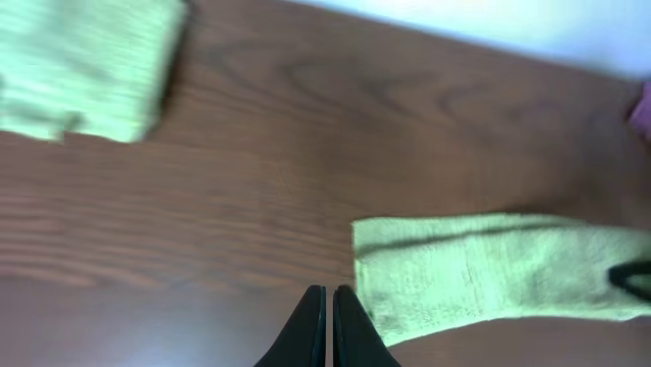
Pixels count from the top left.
Please compute the straight-line distance between the folded cloth located at [86, 66] and the surface at [302, 233]. I need it in centimeters. Digits only.
24.3

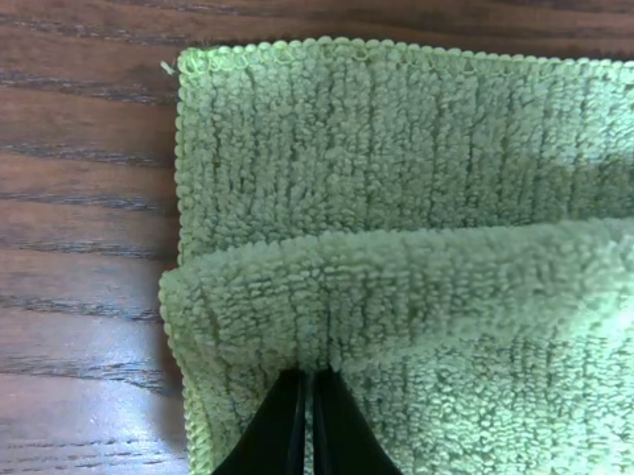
Please compute the straight-line distance between the surface at [350, 57] and the cloth located at [448, 304]. I need it in centimeters. Digits only.
5.2

